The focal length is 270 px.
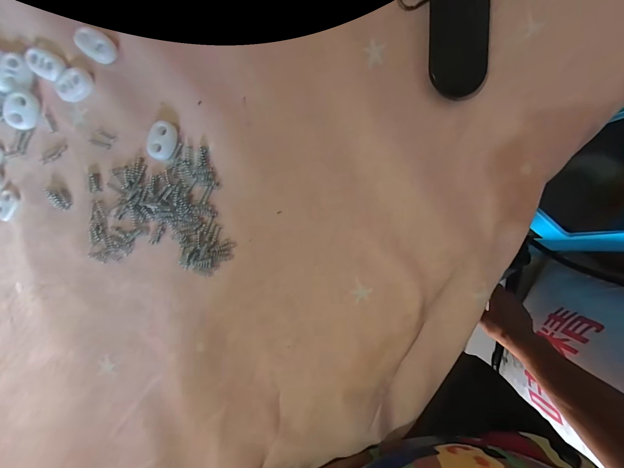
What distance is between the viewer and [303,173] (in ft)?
0.531

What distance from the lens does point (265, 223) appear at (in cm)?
16.5

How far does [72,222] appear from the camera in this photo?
0.553ft

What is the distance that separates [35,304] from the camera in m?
0.170

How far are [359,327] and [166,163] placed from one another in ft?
0.506

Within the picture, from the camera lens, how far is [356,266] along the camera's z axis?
0.165 meters

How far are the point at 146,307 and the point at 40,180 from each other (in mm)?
102

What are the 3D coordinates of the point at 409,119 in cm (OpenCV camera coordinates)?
(5.6, -6.5, 15.6)

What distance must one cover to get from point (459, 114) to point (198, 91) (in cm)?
15.3

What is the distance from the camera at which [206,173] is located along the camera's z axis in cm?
16.3

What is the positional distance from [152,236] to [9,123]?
106 mm

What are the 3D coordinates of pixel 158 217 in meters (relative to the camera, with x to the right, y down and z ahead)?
(-0.093, -0.010, 0.165)

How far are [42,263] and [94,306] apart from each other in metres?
0.042

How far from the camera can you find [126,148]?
166mm

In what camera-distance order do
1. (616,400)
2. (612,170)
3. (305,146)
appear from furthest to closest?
(612,170)
(616,400)
(305,146)

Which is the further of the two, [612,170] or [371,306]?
[612,170]

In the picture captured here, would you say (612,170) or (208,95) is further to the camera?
(612,170)

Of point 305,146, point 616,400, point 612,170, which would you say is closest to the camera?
point 305,146

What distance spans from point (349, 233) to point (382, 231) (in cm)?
2.0

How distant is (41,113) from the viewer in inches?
6.53

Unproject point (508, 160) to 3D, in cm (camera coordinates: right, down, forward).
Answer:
(11.2, -4.2, 15.5)

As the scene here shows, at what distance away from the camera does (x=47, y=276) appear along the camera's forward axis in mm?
173
